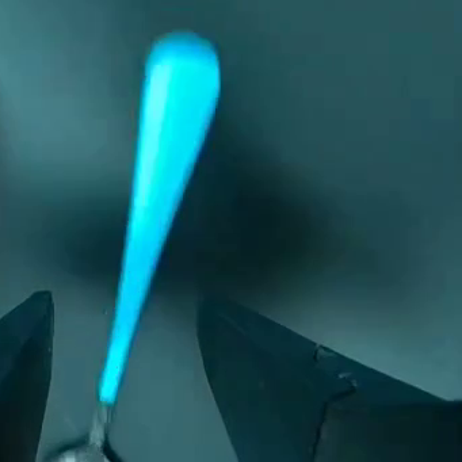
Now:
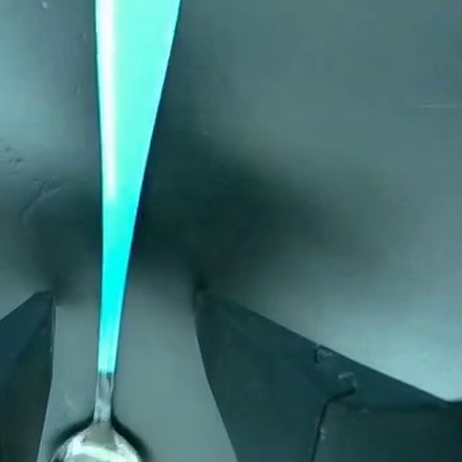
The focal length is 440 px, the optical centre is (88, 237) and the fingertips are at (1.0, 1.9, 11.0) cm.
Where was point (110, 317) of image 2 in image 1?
[120, 341]
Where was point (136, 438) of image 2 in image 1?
out of view
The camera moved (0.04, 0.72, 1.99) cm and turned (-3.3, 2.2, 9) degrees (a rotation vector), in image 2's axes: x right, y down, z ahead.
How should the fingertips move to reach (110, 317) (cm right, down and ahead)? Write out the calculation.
Same point in image 1: (120, 341)
Lens distortion: small
With the camera's turn undone = (120, 341) rotated by (3.3, -2.2, -9) degrees = (117, 310)
Disparity in x = 117 − 110 = 7 px, too small to triangulate
Depth ≈ 11.5 cm
Right of the camera = (x − centre x) × depth ÷ focal length = (110 − 88) × 11.5 ÷ 440 = 0.6 cm
Down from the camera = (y − centre y) × depth ÷ focal length = (317 − 237) × 11.5 ÷ 440 = 2.1 cm
From the fingertips = (right, down, depth) − fingertips = (0.6, 2.1, 11.5) − (1.0, 1.9, 11.0) = (-0.4, 0.2, 0.5) cm
If I closed now, would that point be between the fingertips? yes
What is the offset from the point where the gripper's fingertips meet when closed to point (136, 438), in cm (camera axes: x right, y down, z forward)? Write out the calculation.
Same point in image 1: out of view, so can't triangulate
Depth ≈ 13.3 cm
Right of the camera = (x − centre x) × depth ÷ focal length = (136 − 88) × 13.3 ÷ 440 = 1.5 cm
Down from the camera = (y − centre y) × depth ÷ focal length = (438 − 237) × 13.3 ÷ 440 = 6.1 cm
From the fingertips = (right, down, depth) − fingertips = (1.5, 6.1, 13.3) − (1.0, 1.9, 11.0) = (0.5, 4.2, 2.3) cm
If I closed now, would that point be between the fingertips? no
